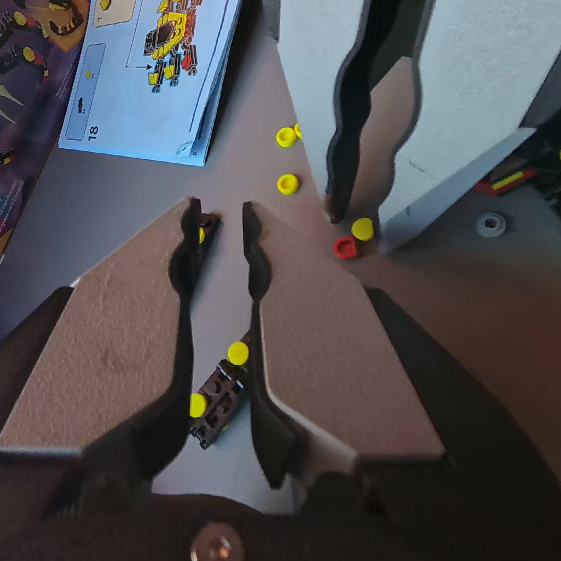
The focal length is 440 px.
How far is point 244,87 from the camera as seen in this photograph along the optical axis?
194mm

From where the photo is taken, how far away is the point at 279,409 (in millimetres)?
72

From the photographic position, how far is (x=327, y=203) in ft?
0.484

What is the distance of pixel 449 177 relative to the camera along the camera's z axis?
11.2 cm

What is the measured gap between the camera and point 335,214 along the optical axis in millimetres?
153

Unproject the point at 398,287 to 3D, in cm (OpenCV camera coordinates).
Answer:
(3.7, 0.1, 15.2)

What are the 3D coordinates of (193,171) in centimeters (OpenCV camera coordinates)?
(-4.1, -5.1, 19.3)

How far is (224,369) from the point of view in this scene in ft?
0.520

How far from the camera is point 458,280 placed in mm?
146

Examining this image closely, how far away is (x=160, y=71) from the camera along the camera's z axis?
0.200m

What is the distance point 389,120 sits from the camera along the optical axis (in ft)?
0.546
